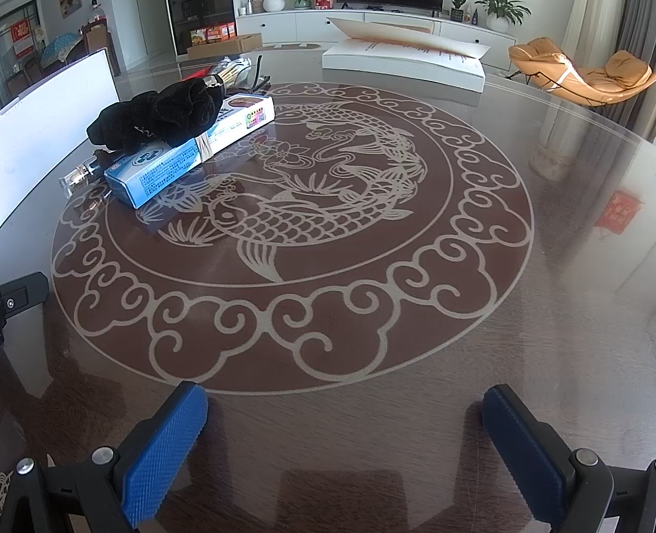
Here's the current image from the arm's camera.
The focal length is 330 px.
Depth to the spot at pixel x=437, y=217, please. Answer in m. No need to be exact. Roughly 0.17m.
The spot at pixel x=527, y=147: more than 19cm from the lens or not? Yes.
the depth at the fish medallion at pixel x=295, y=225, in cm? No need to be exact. Roughly 17cm.
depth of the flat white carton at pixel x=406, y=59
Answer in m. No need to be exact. Roughly 0.33m.
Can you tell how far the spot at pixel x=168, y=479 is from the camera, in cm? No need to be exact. Roughly 7cm.
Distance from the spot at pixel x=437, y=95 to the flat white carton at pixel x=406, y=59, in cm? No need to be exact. Roughly 7cm.
